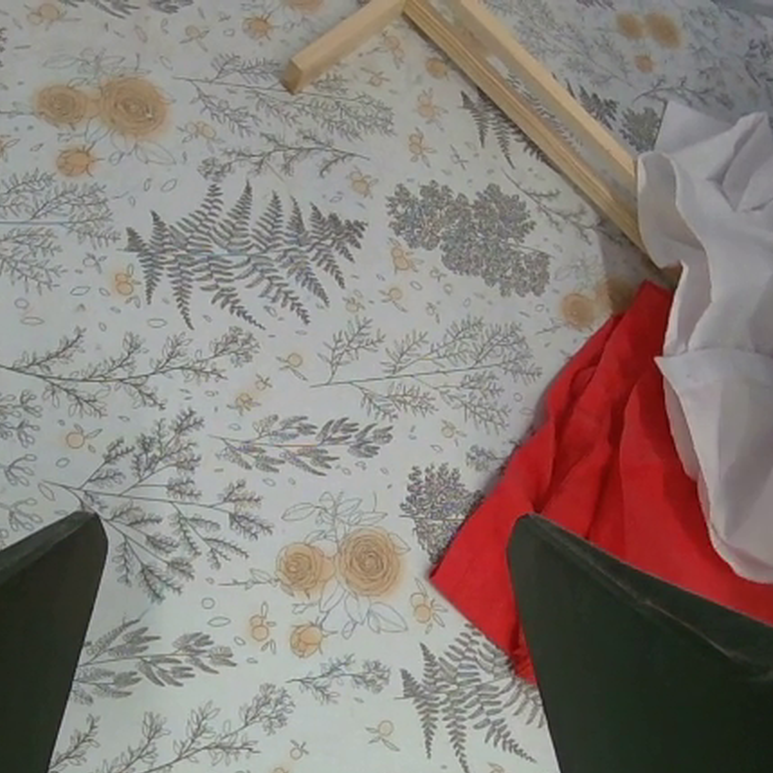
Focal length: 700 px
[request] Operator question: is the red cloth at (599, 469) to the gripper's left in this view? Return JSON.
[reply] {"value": false}
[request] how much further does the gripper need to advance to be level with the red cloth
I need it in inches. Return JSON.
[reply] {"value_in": 7.5}
